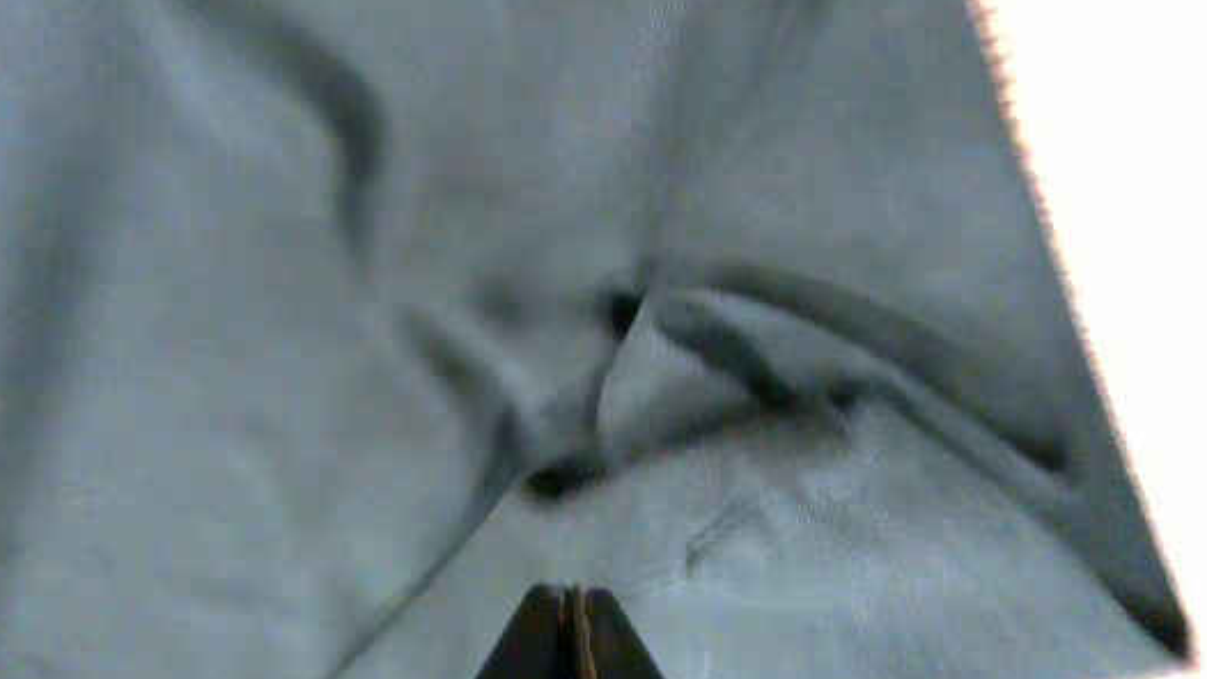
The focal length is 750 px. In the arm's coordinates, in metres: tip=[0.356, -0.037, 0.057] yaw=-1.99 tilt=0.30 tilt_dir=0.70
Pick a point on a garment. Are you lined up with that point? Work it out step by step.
Garment: at (434, 269)
Where the gripper would land: (660, 416)
Error right in the image: about -0.052 m
Error up in the image: about 0.028 m
Image right, in the arm's axes = (cos(yaw), sin(yaw)) = (cos(-1.99), sin(-1.99)) = (-0.407, -0.913)
Image up, in the arm's axes = (-sin(yaw), cos(yaw)) = (0.913, -0.407)
Move = error right * image right + error up * image up = -0.052 * (-0.407, -0.913) + 0.028 * (0.913, -0.407) = (0.047, 0.036) m
Goal = tip + move = (0.356, -0.037) + (0.047, 0.036) = (0.403, -0.001) m
Distance to move = sqrt(0.047^2 + 0.036^2) = 0.059 m
Lined up (within 0.02 m)? 0.059 >= 0.02, so no
